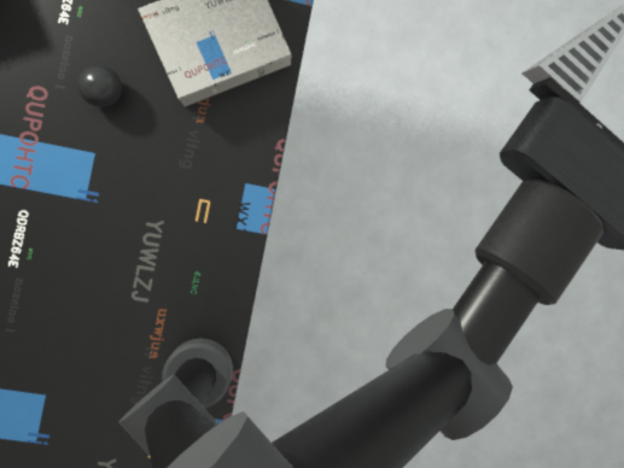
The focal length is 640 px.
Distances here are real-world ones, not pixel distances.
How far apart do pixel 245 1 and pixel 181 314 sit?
13.42 inches

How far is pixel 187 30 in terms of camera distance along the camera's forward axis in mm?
670

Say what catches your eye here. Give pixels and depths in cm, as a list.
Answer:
- box (216, 36): 67.2 cm

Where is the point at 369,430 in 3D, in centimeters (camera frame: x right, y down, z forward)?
(2.4, 8.0, 26.0)

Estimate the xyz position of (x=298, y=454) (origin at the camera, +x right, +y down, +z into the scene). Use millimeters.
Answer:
(-4, 78, 228)

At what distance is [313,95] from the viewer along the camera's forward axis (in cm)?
162.8

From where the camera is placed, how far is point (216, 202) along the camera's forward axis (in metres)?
0.721

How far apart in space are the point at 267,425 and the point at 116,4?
1.184 m

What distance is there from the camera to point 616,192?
37.6 cm

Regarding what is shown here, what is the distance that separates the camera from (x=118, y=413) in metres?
0.721

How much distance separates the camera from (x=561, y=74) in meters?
0.381

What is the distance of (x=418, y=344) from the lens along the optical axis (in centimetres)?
37.6

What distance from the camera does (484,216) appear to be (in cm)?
165.6

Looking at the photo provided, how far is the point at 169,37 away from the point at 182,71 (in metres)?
0.036
